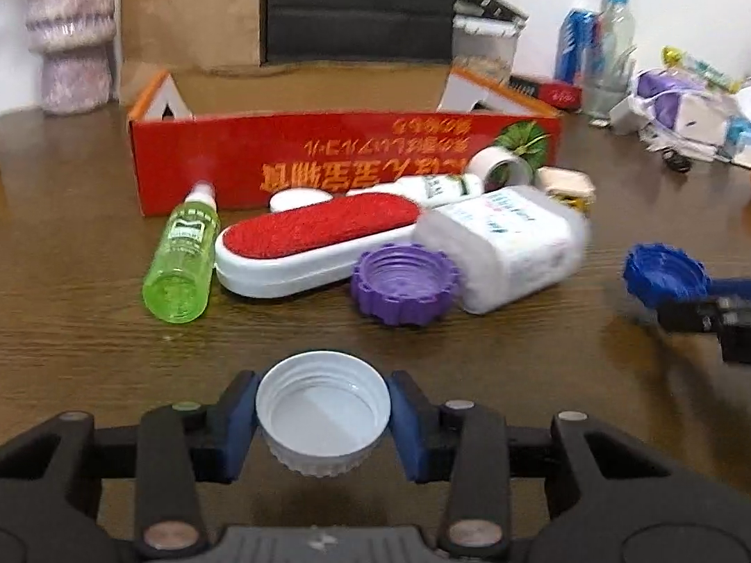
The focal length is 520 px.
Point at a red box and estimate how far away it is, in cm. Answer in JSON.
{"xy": [256, 132], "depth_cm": 33.3}
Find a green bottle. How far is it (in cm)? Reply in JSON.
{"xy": [179, 279], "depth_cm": 24.2}
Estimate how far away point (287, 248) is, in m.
0.26
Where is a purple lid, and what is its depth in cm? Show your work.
Pixel: (399, 283)
Edge pixels: (351, 284), (458, 284)
Size in the image = 458 − 351 = 107 px
Physical size ≈ 5.3 cm
Depth = focal length × physical size / size in the image = 520 × 5.3 / 107 = 25.8 cm
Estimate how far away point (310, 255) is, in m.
0.27
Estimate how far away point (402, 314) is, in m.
0.25
